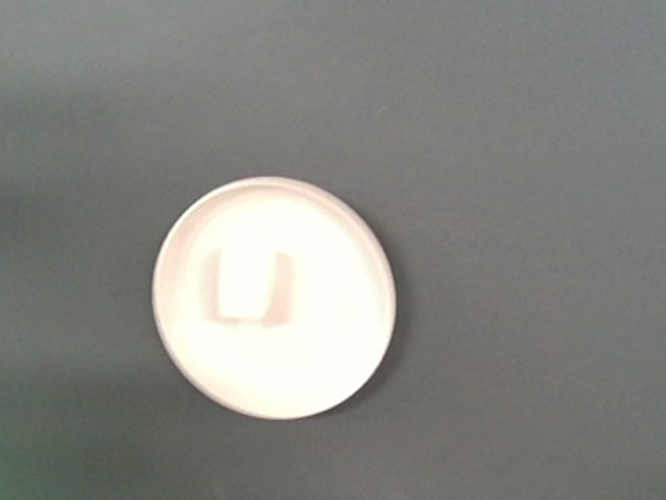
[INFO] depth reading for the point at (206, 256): 57.6 centimeters.
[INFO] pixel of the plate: (333, 361)
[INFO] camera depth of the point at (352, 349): 56.0 centimeters.
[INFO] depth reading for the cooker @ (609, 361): Not visible.
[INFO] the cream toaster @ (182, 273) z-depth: Cream toaster not found.
